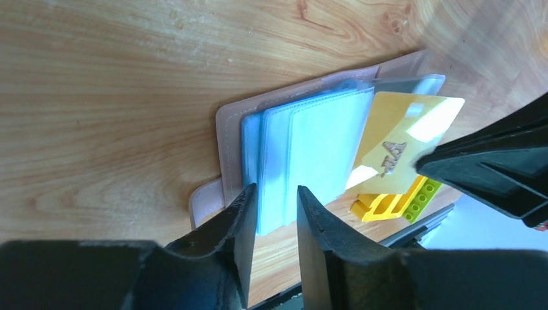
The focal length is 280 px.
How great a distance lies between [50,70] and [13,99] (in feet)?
0.04

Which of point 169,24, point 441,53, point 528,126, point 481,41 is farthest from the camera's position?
point 481,41

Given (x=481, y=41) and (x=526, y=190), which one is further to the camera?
(x=481, y=41)

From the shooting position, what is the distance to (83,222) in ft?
0.36

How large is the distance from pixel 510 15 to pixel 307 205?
27.8 cm

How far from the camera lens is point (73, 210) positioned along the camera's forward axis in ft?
0.34

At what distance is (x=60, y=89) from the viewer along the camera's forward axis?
0.08 meters

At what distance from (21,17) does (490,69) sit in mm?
376

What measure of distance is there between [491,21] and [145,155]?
0.28m

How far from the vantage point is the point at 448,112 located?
0.545ft

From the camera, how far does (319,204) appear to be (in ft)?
0.37

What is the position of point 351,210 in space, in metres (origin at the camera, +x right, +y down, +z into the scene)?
(0.074, 0.054, 0.283)

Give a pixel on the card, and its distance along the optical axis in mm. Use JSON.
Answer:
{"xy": [401, 149], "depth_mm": 188}

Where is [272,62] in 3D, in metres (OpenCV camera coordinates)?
(-0.003, -0.041, 0.120)

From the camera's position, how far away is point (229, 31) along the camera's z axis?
10.1 cm

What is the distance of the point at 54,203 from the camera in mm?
99

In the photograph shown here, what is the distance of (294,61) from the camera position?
0.418 ft

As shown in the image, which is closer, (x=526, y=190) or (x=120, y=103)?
(x=120, y=103)
